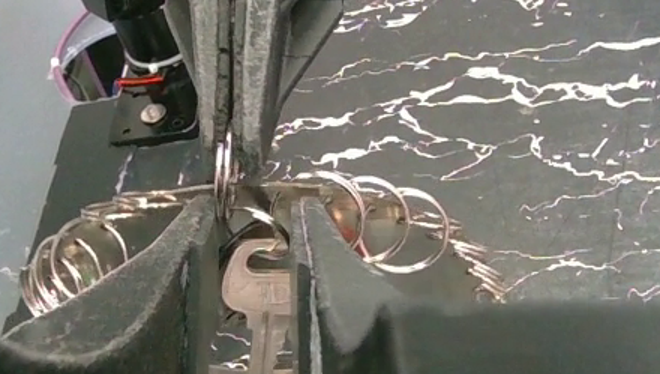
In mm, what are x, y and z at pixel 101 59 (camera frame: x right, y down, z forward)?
(-209, -116, 575)

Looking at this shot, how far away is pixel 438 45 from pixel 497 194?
0.471 feet

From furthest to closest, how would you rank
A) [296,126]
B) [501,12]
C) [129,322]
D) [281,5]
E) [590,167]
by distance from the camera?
[501,12]
[296,126]
[590,167]
[281,5]
[129,322]

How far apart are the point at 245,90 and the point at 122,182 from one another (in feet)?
1.10

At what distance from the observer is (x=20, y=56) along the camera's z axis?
0.58m

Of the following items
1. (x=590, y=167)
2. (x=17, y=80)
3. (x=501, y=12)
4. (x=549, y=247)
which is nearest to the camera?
(x=549, y=247)

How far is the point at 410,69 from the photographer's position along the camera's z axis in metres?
0.47

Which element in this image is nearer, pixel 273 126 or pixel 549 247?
pixel 273 126

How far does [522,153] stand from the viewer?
405 millimetres

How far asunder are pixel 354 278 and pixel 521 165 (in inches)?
12.81

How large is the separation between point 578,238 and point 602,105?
4.05 inches

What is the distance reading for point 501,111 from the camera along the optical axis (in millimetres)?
431

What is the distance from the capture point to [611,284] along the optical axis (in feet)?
1.13

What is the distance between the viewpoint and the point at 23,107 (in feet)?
1.74

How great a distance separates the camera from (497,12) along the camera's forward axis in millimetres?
495

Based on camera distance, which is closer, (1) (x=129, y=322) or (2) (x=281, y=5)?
(1) (x=129, y=322)

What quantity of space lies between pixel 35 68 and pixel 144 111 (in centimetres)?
15.8

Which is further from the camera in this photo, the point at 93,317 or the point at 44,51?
the point at 44,51

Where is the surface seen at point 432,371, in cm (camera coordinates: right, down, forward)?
(0.6, 1.1, 3.9)

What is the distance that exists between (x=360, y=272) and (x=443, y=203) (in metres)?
0.30

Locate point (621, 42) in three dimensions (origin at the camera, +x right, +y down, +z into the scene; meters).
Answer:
(0.199, -0.099, 0.451)

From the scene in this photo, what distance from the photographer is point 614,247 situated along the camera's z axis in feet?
1.17

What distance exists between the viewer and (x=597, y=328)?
0.04 metres
